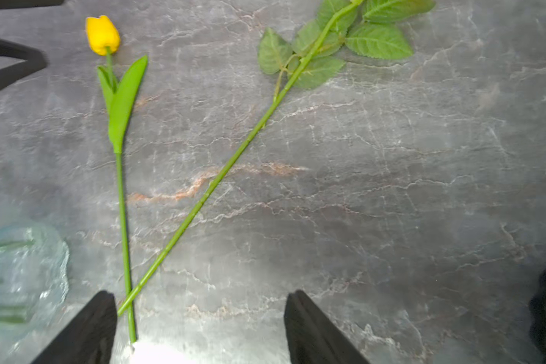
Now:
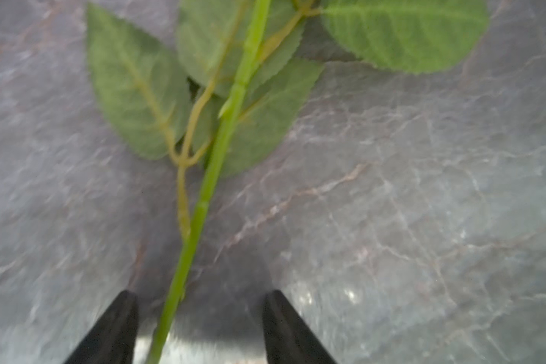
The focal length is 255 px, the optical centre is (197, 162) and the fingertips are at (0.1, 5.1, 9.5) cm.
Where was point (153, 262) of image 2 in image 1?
[256, 114]
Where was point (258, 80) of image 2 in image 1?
[318, 58]
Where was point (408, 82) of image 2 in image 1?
[384, 76]
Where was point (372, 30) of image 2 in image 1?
[359, 44]
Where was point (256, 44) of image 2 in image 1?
[320, 46]
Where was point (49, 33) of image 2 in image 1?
[249, 35]
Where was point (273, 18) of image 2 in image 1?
[328, 40]
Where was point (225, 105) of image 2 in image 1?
[302, 59]
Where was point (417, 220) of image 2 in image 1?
[376, 129]
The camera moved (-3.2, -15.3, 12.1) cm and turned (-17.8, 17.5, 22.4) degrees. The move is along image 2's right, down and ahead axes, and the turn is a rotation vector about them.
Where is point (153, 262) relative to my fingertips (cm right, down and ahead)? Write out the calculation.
In image 1: (256, 114)
Lens distortion: small
Without the rotation = (256, 114) rotated by (17.8, -17.5, -22.4) degrees = (139, 20)
Parallax in y = 20 − 262 = -242 px
Pixels from centre = 20 − 162 = -142 px
Depth = (focal length × move down − pixels from centre × move ahead) / parallax = (255 × (-15.3) − (-142) × 12.1) / (-242) = (-3901.5 − (-1718.2)) / (-242) = -2183.3 / (-242) = 9.0 cm
Right of the camera ≈ -1.6 cm
Down from the camera ≈ 3.3 cm
Offset = (right, down, depth) − fingertips = (-1.6, 3.3, 9.0) − (0.1, 5.1, 9.5) = (-1.7, -1.8, -0.5) cm
Between the fingers? no
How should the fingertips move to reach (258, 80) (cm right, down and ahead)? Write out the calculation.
In image 1: (318, 58)
Lens distortion: small, but non-square pixels can throw off triangulation
Depth ≈ 8.5 cm
Right of the camera ≈ 2.0 cm
Down from the camera ≈ -2.6 cm
Offset = (right, down, depth) − fingertips = (2.0, -2.6, 8.5) − (0.1, 5.1, 9.5) = (1.9, -7.7, -1.0) cm
Between the fingers? no
